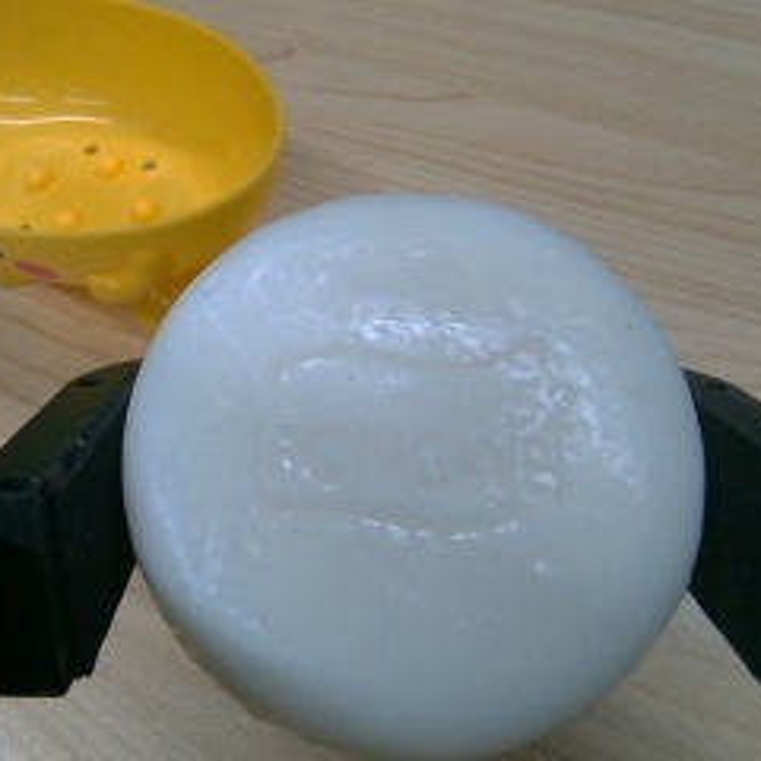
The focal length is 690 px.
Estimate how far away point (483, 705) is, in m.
0.063
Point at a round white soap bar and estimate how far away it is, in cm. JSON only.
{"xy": [416, 483], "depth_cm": 6.8}
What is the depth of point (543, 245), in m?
0.078
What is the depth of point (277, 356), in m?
0.073
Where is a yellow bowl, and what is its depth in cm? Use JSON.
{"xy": [52, 128], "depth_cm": 20.1}
